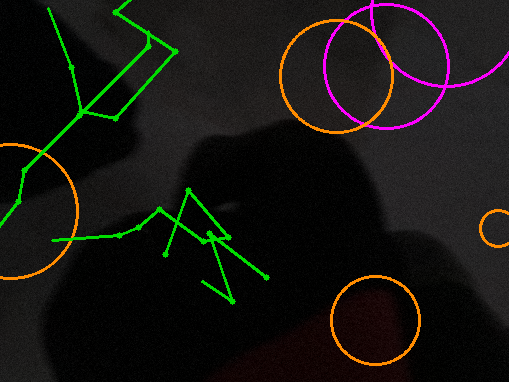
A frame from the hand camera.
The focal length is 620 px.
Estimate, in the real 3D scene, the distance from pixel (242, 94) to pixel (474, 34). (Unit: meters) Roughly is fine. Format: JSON {"value_m": 0.27}
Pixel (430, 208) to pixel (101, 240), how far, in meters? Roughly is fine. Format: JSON {"value_m": 0.60}
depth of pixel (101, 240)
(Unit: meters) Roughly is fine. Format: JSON {"value_m": 0.09}
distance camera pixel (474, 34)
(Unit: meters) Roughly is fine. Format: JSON {"value_m": 0.69}
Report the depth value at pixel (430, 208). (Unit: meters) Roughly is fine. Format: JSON {"value_m": 0.65}
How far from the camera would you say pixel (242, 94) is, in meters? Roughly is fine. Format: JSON {"value_m": 0.64}
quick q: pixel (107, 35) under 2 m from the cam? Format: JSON {"value": true}
